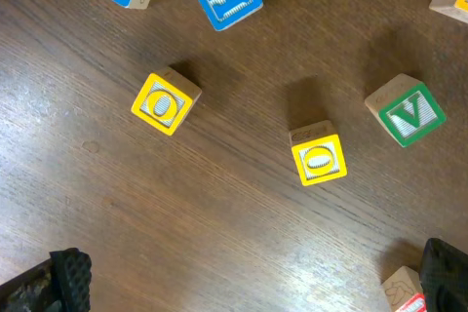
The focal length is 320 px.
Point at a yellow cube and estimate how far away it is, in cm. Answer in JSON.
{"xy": [315, 140], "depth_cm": 19.9}
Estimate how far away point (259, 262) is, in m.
0.279
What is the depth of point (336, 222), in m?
0.257
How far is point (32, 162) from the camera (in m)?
0.257
